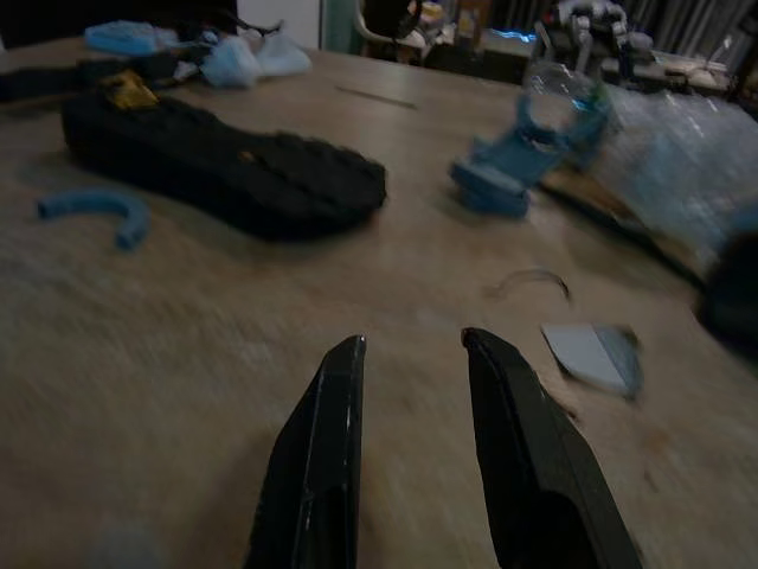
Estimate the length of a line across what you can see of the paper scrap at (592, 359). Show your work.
Actual size ≈ 3.5 cm
Endpoints: (556, 356), (638, 363)
Size in the image = √((638 - 556)² + (363 - 356)²) = 82 px
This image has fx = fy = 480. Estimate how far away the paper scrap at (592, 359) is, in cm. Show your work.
Depth = focal length × actual size / size in the image = 480 × 3.5 / 82 = 20.5 cm
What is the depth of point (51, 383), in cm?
15.4
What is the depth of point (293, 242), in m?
0.243
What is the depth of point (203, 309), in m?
0.193
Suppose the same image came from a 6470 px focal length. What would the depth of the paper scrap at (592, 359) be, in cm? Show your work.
Depth = focal length × actual size / size in the image = 6470 × 3.5 / 82 = 276.2 cm
